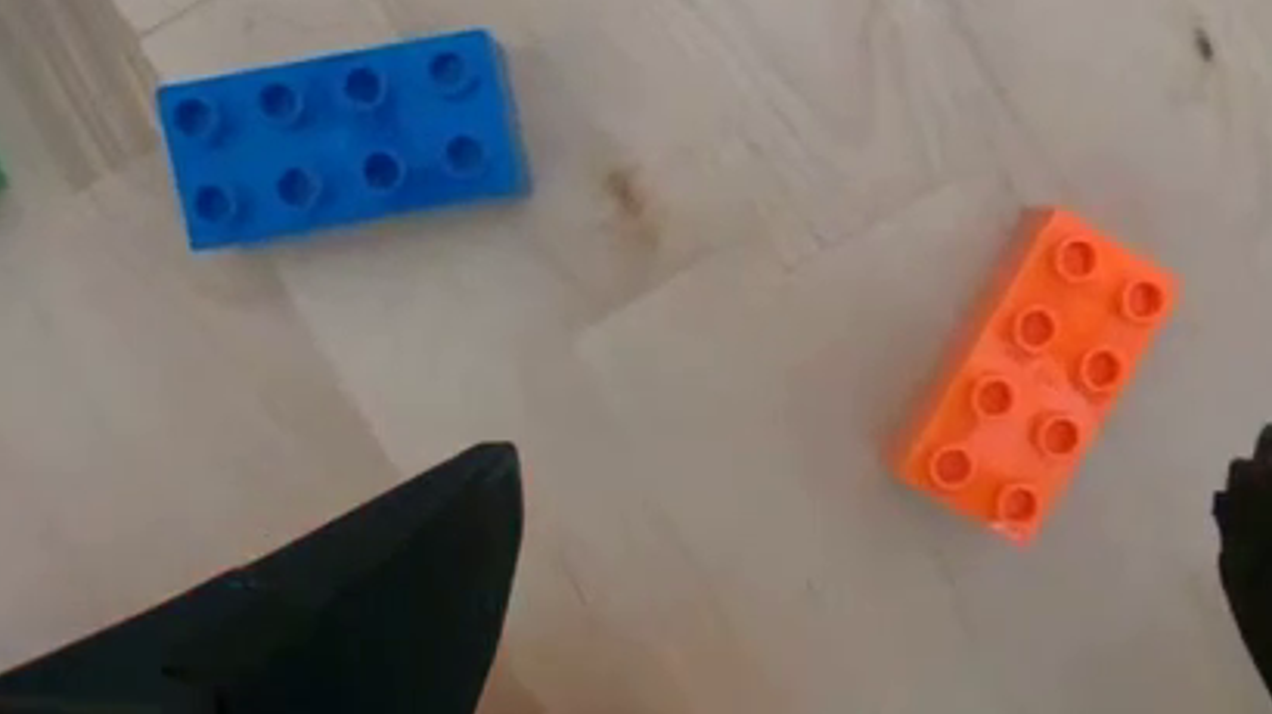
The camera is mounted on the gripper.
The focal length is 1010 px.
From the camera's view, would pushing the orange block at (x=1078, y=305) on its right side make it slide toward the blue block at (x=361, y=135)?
yes

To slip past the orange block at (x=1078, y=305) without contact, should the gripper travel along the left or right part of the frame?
left

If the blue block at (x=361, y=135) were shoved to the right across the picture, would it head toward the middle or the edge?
the middle

